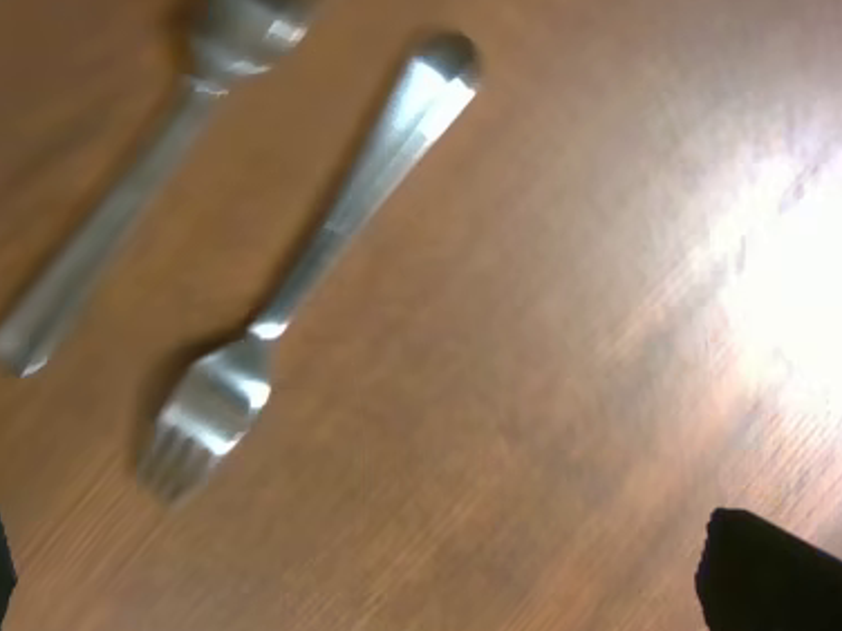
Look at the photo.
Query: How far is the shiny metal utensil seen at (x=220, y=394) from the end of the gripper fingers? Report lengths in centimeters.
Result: 16.0 centimeters
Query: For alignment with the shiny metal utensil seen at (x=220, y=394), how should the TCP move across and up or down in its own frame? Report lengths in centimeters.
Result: left 4.4 centimeters and down 6.9 centimeters
